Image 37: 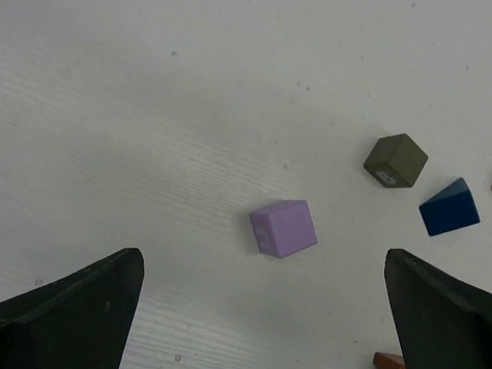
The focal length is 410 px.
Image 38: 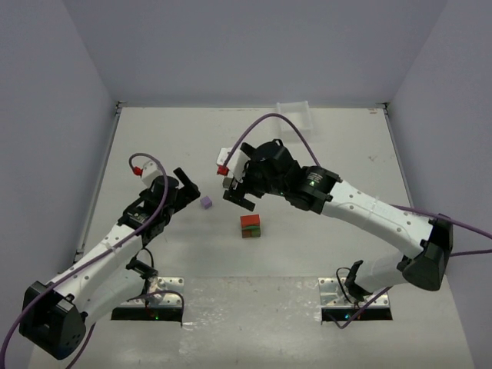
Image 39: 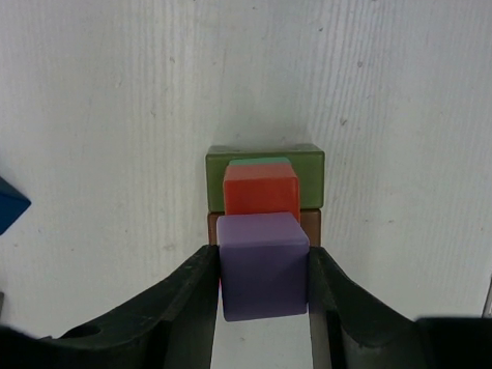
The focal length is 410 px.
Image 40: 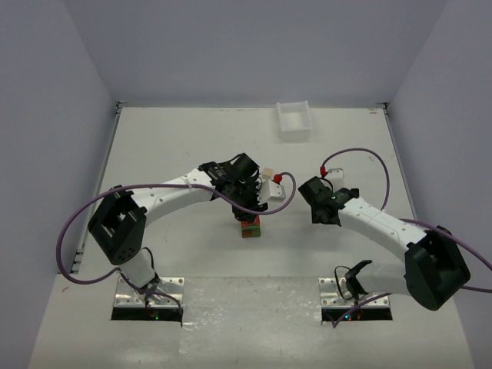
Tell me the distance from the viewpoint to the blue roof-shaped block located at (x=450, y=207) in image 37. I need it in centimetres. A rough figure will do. Maybe 31 cm.
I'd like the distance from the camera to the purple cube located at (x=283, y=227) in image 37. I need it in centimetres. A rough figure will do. Close to 25 cm.
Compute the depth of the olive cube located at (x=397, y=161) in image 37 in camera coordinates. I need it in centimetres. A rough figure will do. About 28 cm.
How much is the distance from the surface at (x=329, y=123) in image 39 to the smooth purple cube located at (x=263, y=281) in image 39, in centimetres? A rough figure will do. My estimate is 12 cm.
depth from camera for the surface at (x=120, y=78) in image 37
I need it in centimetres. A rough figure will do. 25 cm, roughly.
